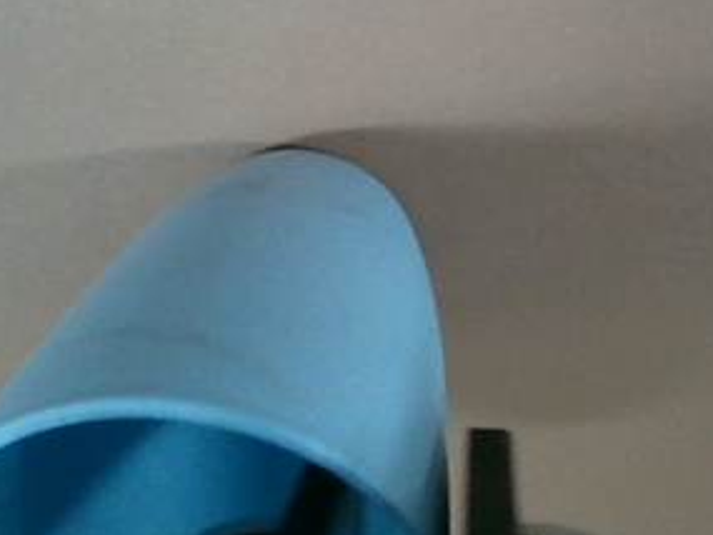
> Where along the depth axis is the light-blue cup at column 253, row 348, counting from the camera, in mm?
135 mm
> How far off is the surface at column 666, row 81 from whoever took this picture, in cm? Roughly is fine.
20 cm
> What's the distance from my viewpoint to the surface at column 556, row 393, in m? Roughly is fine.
0.25 m
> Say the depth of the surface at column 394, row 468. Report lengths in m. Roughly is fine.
0.13 m
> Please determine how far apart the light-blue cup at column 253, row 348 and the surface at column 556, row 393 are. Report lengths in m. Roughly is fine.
0.13 m
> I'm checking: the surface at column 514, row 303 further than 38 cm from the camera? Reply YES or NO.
NO
